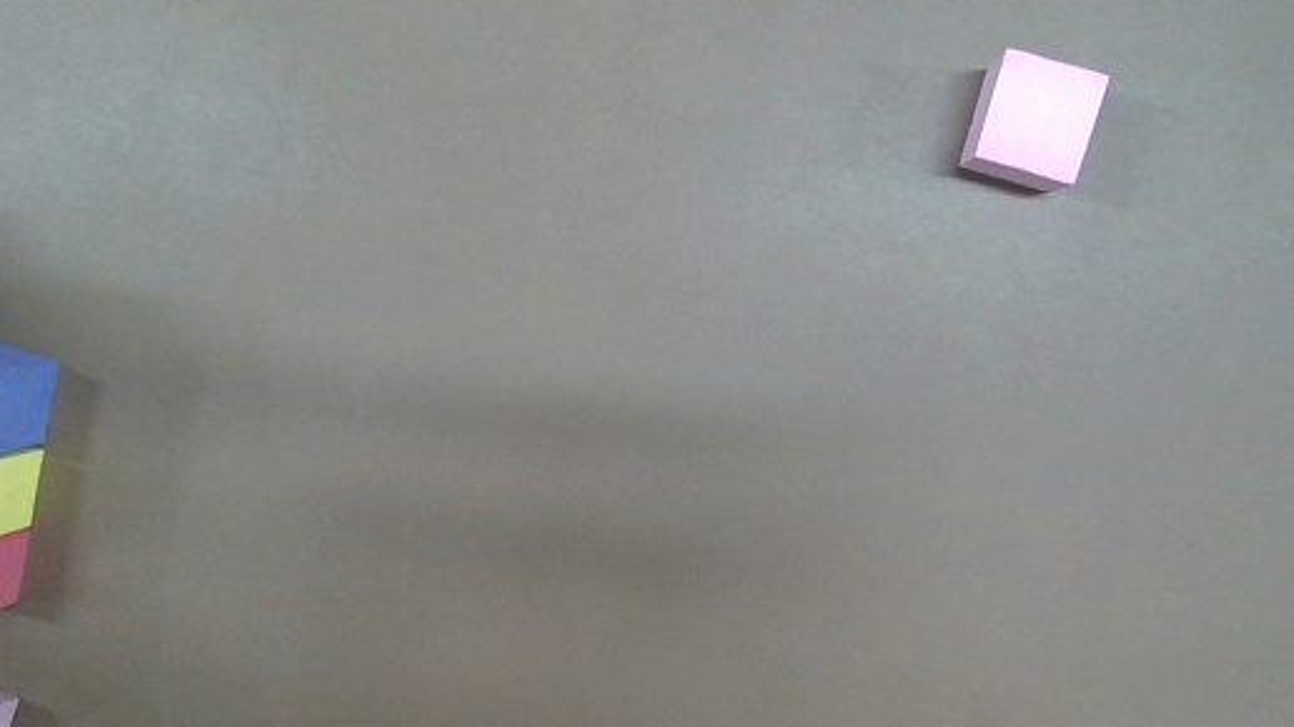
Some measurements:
### Does the stray pink block at x=1039, y=104 come before or after the image centre in a right-to-left scan?
before

### Suppose the picture is rotated 270 degrees clockwise. Is the stray pink block at x=1039, y=104 then in the bottom or top half?
top

